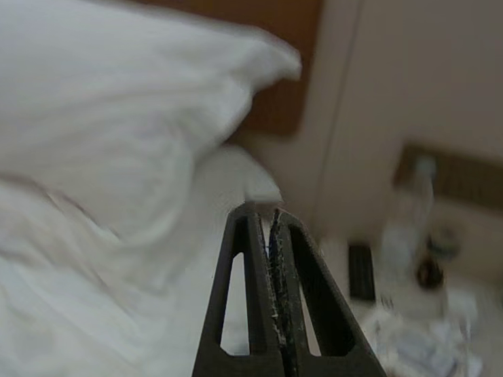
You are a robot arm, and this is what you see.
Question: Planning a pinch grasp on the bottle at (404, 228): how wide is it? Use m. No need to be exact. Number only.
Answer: 0.06

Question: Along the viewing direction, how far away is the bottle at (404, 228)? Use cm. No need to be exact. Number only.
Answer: 77

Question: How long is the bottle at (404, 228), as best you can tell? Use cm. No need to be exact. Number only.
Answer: 22

